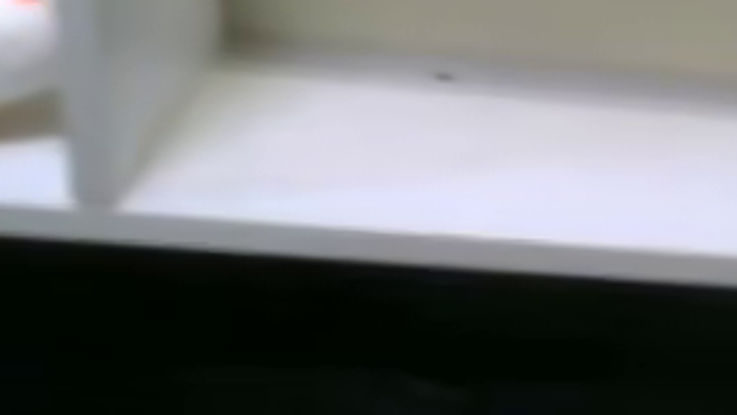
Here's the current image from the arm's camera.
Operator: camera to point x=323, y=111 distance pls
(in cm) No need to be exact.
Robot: 40 cm
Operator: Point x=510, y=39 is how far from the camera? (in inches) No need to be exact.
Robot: 19 in
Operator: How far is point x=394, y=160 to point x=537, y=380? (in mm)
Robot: 110 mm
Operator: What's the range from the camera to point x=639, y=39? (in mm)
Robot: 466 mm
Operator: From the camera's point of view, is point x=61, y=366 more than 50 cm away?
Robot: No
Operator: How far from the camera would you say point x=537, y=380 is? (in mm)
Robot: 373 mm
